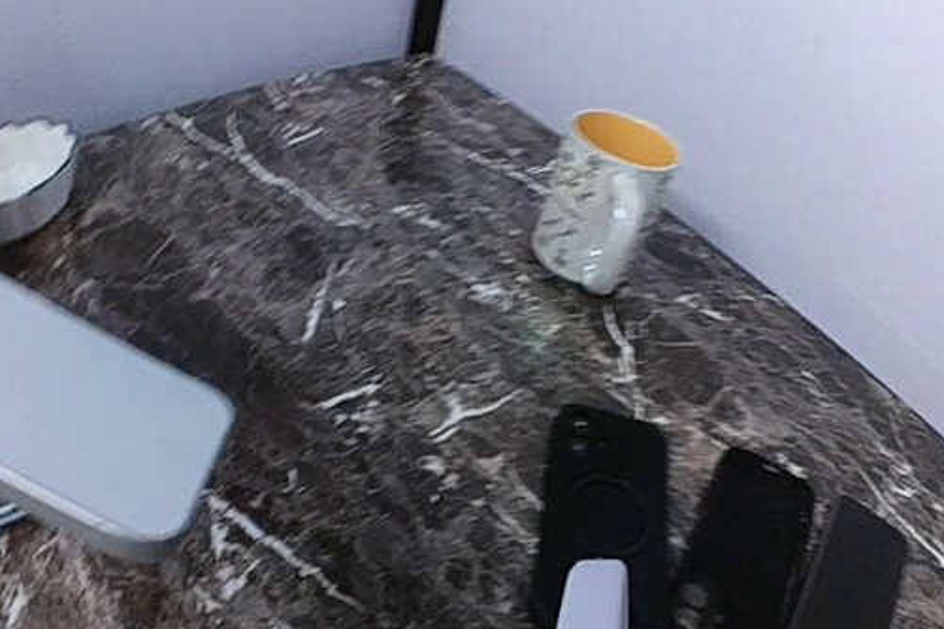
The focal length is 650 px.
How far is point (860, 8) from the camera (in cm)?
44.6
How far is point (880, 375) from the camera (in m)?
0.579
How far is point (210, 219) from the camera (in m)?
0.447
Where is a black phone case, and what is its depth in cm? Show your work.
Pixel: (607, 460)
Edges: (540, 518), (666, 532)
Size in pixels = sqrt((666 - 540)^2 + (532 - 518)^2) = 127 px
Actual size: about 7.5 cm
Depth = focal length * actual size / size in pixels = 650 * 7.5 / 127 = 38.4 cm
